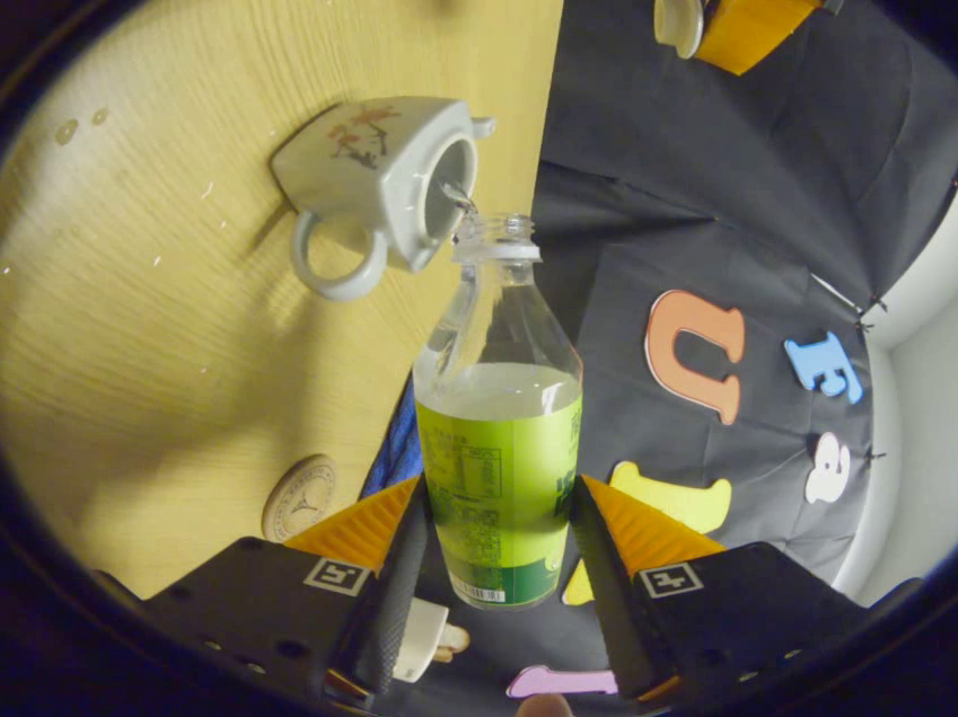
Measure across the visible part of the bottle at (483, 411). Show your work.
Physical span ≈ 5.2 cm
Edge pixels: (418, 411), (580, 411)
Span in the image = 580 - 418 = 162 px
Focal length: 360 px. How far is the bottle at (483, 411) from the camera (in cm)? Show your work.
Distance = focal length × physical span / span in the image = 360 × 5.2 / 162 = 11.6 cm
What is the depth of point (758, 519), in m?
0.567
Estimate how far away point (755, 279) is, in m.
0.903
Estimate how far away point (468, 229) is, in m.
0.118
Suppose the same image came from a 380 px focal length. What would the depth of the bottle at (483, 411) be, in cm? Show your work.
Distance = focal length × physical span / span in the image = 380 × 5.2 / 162 = 12.2 cm
